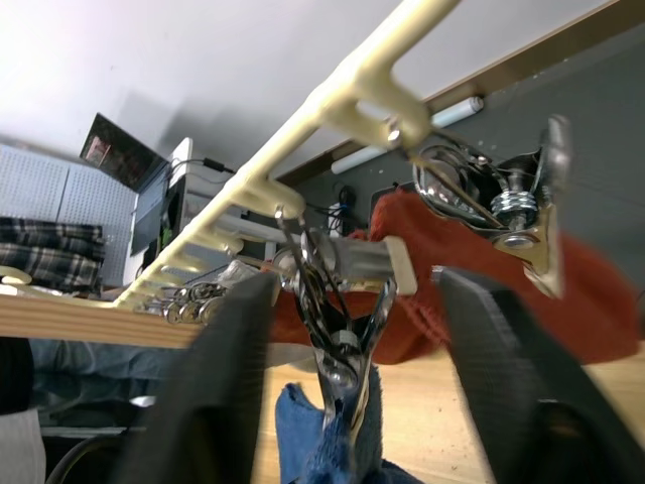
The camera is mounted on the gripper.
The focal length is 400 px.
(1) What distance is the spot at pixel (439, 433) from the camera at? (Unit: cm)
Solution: From the viewpoint of this photo, the spot at pixel (439, 433) is 32.5 centimeters away.
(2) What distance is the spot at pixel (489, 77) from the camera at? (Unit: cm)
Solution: From the viewpoint of this photo, the spot at pixel (489, 77) is 103.3 centimeters away.
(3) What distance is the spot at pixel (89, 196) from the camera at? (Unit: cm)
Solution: From the viewpoint of this photo, the spot at pixel (89, 196) is 152.2 centimeters away.
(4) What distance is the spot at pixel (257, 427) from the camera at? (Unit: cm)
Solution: From the viewpoint of this photo, the spot at pixel (257, 427) is 7.3 centimeters away.
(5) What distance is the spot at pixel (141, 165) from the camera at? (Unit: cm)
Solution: From the viewpoint of this photo, the spot at pixel (141, 165) is 125.8 centimeters away.
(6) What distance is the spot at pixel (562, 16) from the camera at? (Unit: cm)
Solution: From the viewpoint of this photo, the spot at pixel (562, 16) is 86.6 centimeters away.
